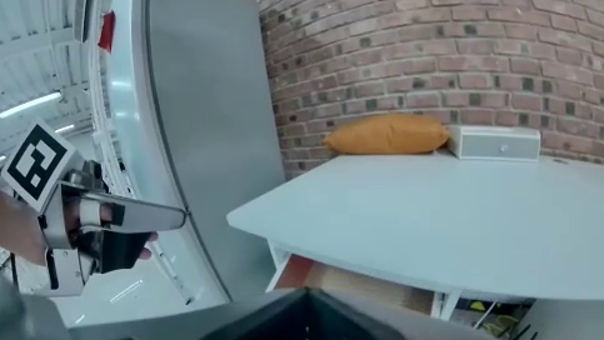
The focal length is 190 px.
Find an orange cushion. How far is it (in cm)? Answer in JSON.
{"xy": [393, 133], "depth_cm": 50.9}
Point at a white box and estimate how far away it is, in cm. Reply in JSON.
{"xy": [472, 141], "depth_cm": 39.8}
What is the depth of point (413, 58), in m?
0.52
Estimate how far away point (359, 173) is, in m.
0.45
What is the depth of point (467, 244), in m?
0.17
